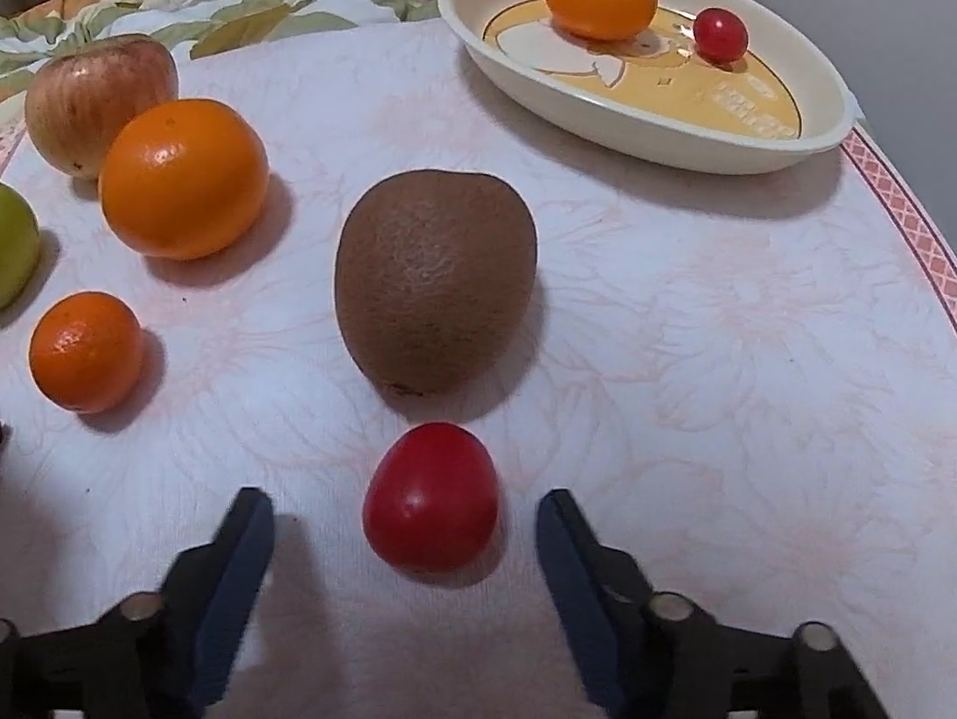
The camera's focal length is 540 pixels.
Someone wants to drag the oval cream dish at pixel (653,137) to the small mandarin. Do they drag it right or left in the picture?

left

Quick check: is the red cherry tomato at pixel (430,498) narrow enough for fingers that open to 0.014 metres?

no

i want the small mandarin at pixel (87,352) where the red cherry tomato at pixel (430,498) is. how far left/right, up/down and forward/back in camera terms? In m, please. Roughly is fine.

right 0.09, down 0.03 and back 0.02

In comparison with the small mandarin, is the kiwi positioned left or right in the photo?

right

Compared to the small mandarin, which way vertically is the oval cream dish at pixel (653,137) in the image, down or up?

up

